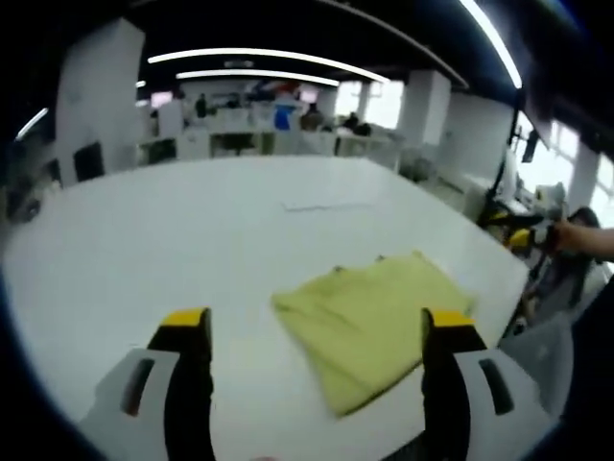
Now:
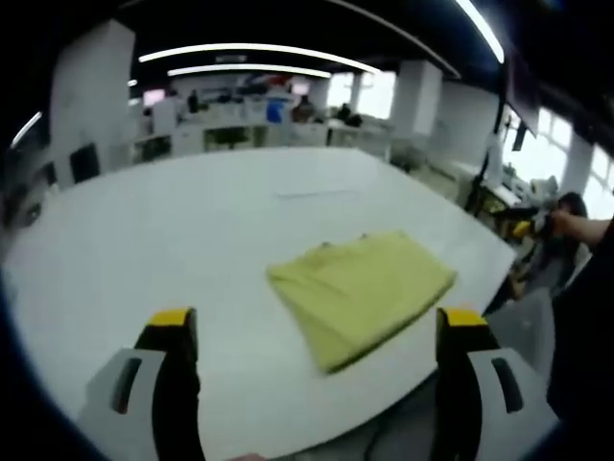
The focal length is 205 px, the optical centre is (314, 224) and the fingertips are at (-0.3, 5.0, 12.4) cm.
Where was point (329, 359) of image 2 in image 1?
[341, 402]
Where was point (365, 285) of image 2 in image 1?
[381, 317]
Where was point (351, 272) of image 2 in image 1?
[367, 301]
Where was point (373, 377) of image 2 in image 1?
[388, 418]
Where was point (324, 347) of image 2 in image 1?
[335, 387]
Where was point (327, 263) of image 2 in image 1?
[340, 291]
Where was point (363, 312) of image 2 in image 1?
[379, 348]
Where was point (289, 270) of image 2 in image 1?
[297, 298]
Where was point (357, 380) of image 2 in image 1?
[371, 422]
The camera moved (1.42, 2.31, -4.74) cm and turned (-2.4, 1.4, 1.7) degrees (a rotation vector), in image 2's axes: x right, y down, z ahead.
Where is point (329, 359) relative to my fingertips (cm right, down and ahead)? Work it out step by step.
Same point in image 1: (341, 402)
Lens distortion: too large to triangulate
Depth: about 23.3 cm
Right of the camera: about 1.9 cm
Down from the camera: about 18.3 cm
Offset = (right, down, depth) - fingertips = (1.9, 18.3, 23.3) - (-0.3, 5.0, 12.4) = (2.2, 13.3, 10.9) cm
Is that point where the fingertips would close? no
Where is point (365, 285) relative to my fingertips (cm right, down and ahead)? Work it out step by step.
Same point in image 1: (381, 317)
Lens distortion: too large to triangulate
Depth: about 35.5 cm
Right of the camera: about 9.1 cm
Down from the camera: about 11.1 cm
Offset = (right, down, depth) - fingertips = (9.1, 11.1, 35.5) - (-0.3, 5.0, 12.4) = (9.4, 6.1, 23.1) cm
Is that point where the fingertips would close? no
